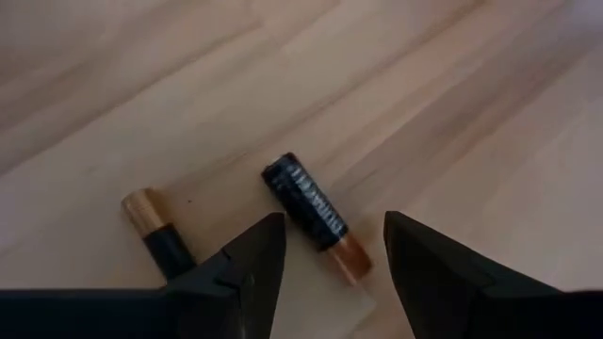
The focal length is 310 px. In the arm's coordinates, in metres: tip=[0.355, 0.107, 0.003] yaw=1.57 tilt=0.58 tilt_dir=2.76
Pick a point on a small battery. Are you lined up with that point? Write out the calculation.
Small battery: at (298, 193)
Going straight down, the gripper lands at: (331, 225)
Gap right in the image ≈ -0.014 m
Gap up in the image ≈ 0.011 m
Image right, in the arm's axes = (cos(yaw), sin(yaw)) = (cos(1.57), sin(1.57)) = (0.001, 1.000)
Image up, in the arm's axes = (-sin(yaw), cos(yaw)) = (-1.000, 0.001)
Move = gap right · image right + gap up · image up = -0.014 · (0.001, 1.000) + 0.011 · (-1.000, 0.001) = (-0.011, -0.014) m
Target = tip + move = (0.355, 0.107) + (-0.011, -0.014) = (0.344, 0.093) m
Length of the move = √((-0.011)² + (-0.014)²) = 0.018 m
Lined up (within 0.02 m)? 0.018 < 0.02, so yes
